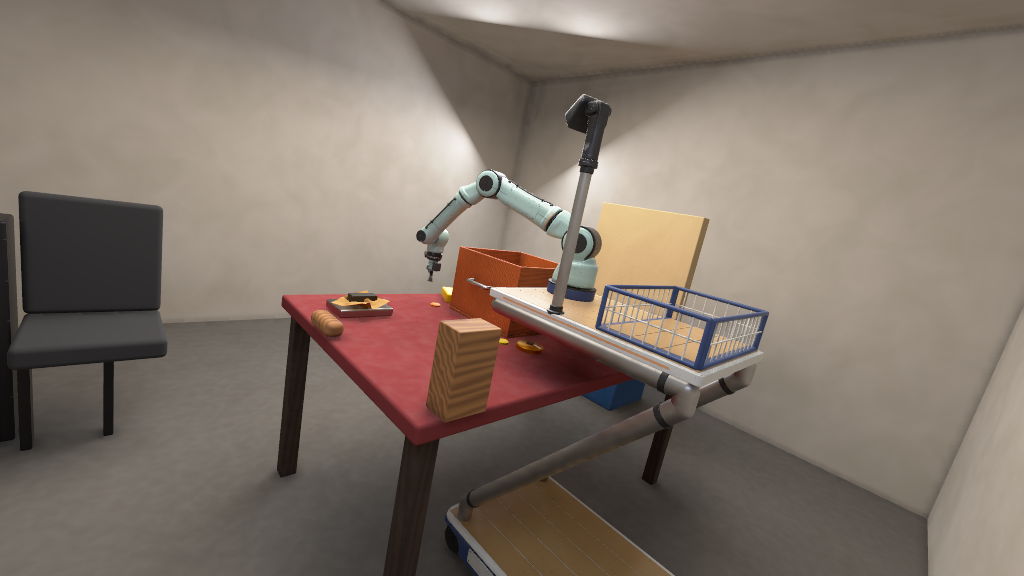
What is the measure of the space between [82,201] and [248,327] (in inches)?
63.21

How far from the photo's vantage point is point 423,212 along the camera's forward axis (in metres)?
3.950

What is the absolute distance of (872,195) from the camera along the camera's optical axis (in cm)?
244.5

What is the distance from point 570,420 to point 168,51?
3.354m

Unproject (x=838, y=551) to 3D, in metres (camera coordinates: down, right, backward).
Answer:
(1.211, 1.500, -1.867)

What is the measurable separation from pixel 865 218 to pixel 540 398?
8.424 ft

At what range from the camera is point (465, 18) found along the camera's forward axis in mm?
3206

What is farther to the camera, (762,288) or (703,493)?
(762,288)

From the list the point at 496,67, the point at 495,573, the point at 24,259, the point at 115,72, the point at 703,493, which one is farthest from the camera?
the point at 496,67

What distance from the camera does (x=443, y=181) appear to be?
400.8cm

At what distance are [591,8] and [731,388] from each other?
102.76 inches

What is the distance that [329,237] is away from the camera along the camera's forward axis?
134.28 inches

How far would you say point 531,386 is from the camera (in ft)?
3.818

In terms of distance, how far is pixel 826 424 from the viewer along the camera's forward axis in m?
2.598

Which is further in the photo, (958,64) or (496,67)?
(496,67)

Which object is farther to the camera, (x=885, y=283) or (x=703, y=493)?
(x=885, y=283)

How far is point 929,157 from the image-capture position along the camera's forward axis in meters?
2.275

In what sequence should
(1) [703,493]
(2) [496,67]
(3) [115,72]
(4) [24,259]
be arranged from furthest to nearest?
1. (2) [496,67]
2. (3) [115,72]
3. (1) [703,493]
4. (4) [24,259]

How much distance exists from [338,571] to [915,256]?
3218 millimetres

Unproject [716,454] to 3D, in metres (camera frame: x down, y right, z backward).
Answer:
(1.035, 1.271, -2.526)

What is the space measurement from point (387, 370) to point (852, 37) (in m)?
3.210

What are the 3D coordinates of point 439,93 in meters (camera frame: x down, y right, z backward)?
(-1.785, -0.665, -3.729)

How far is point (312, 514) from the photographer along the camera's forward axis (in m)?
1.501
